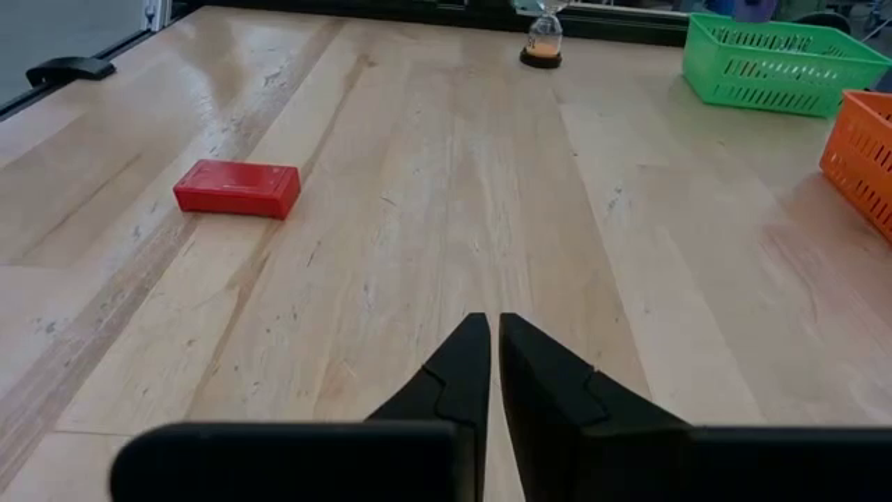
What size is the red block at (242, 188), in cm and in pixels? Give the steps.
Real span ≈ 6.6 cm
Opposite edges: (178, 184), (298, 193)
Span in the image = √((298 - 178)² + (193 - 184)²) = 120 px
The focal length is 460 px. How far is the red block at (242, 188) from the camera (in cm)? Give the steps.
Distance from the camera = focal length · real span / span in the image = 460 · 6.6 / 120 = 25.3 cm
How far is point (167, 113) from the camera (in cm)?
35.3
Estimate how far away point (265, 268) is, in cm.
23.7
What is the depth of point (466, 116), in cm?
38.5
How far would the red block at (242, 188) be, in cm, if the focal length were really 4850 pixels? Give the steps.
Distance from the camera = focal length · real span / span in the image = 4850 · 6.6 / 120 = 266.8 cm
